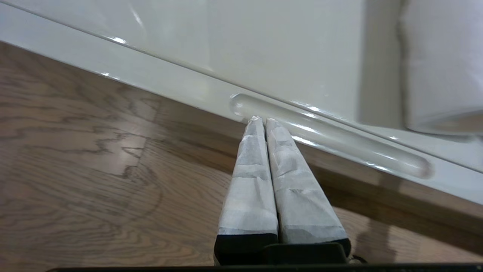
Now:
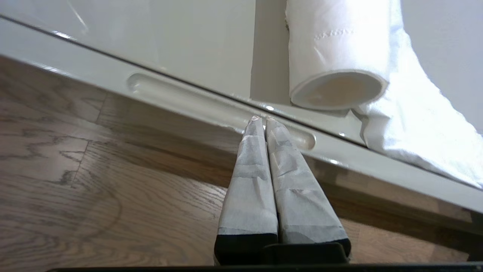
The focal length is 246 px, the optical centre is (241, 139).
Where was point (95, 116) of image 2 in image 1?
[152, 115]
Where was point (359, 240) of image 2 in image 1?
[419, 254]
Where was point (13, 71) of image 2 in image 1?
[86, 74]
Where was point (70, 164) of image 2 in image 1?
[131, 160]
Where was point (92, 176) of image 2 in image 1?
[149, 171]
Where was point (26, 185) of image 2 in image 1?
[95, 177]
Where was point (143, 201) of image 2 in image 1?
[195, 197]
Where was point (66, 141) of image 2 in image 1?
[128, 138]
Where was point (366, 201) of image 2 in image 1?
[429, 213]
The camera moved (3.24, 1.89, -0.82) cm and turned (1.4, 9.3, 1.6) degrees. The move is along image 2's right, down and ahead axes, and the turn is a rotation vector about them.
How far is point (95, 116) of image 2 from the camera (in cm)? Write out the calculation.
Match in image 1: (152, 115)
Lens distortion: small
With the camera's turn undone = (152, 115) rotated by (-1.4, -9.3, -1.6) degrees = (103, 123)
Disparity in x = 103 - 95 = 8 px, too small to triangulate
Depth ~ 67.3 cm
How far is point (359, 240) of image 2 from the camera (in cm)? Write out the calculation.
Match in image 1: (419, 254)
Lens distortion: small
With the camera's turn undone = (419, 254) rotated by (-1.4, -9.3, -1.6) degrees = (368, 246)
Disparity in x = 368 - 359 = 9 px, too small to triangulate
Depth ~ 85.0 cm
